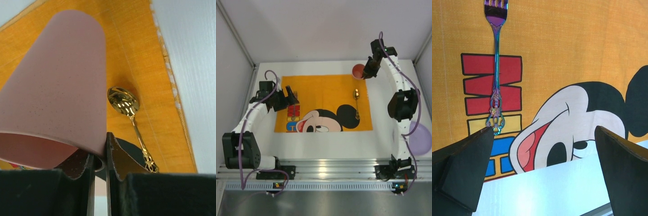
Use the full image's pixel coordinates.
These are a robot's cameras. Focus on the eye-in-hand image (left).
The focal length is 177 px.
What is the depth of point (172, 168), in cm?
31.9
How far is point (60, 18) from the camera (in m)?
0.161
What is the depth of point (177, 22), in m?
0.202
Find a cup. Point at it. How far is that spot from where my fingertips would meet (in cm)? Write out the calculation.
Where the fingertips would meet: at (101, 133), depth ~ 14.9 cm
Cup: at (52, 90), depth ~ 10.4 cm
Forward = object depth - fingertip depth = 10.4 - 14.9 = -4.5 cm
Right of the fingertips ~ -2.8 cm
Down from the fingertips ~ -3.2 cm
Distance = sqrt(forward**2 + right**2 + down**2) = sqrt((-4.5)**2 + (-2.8)**2 + (-3.2)**2) = 6.2 cm
